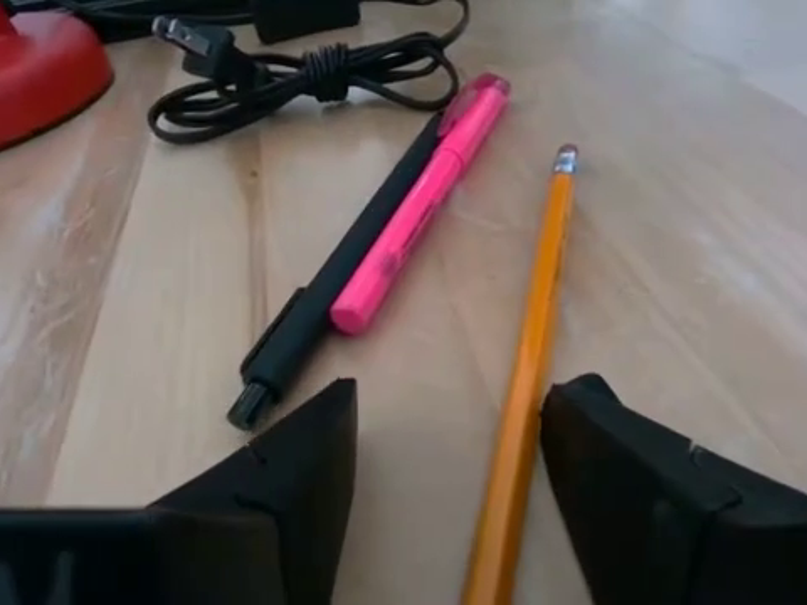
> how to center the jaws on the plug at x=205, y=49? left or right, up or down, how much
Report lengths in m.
Go 0.080m left and 0.074m up.
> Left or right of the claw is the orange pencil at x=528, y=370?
I'd say right.
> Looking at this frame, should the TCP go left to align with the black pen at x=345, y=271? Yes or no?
yes
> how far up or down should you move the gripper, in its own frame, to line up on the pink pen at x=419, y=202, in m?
Shift 0.029m up.
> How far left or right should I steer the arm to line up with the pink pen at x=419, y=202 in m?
From here, 0.004m left.
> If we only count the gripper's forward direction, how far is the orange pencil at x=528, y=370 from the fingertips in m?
Around 0.006m forward.
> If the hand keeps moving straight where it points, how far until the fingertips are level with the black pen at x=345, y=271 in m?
0.036m more.
